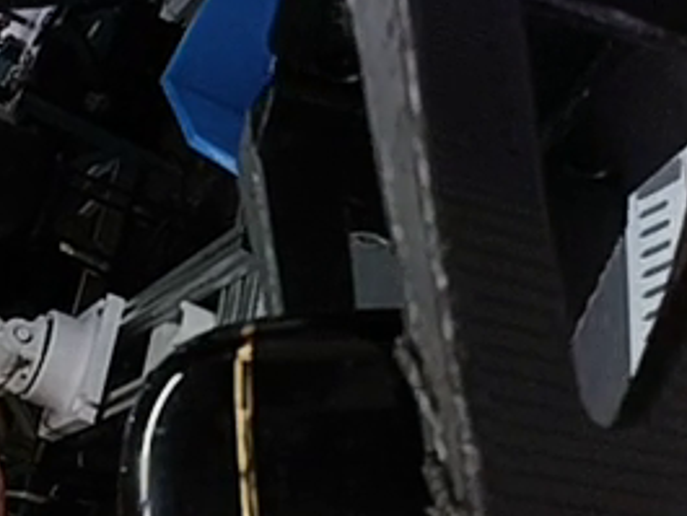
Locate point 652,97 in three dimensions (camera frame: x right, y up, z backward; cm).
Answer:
(4.5, 2.3, -12.3)

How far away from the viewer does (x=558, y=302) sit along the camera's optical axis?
0.220 ft

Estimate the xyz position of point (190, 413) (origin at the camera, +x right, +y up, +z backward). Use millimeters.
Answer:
(-14, -14, -80)

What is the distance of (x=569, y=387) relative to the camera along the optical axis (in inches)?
2.62

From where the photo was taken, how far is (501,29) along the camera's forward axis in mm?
67

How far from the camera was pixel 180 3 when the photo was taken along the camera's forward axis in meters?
1.301

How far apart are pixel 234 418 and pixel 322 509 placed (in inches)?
0.45

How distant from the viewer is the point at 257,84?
865 mm

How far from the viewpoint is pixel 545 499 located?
2.55 inches

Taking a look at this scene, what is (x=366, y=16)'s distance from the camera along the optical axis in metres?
0.074

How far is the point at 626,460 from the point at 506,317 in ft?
0.050

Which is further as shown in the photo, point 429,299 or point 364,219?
point 364,219

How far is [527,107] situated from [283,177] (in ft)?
0.242

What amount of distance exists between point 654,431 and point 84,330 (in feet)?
3.068

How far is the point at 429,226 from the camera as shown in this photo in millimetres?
67

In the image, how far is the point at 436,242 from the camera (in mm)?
66

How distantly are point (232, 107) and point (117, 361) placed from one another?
11.95 inches

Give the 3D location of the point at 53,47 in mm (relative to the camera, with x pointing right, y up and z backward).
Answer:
(-1186, 840, -3401)

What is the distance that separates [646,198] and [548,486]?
0.384 m

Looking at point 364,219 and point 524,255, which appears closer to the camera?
point 524,255
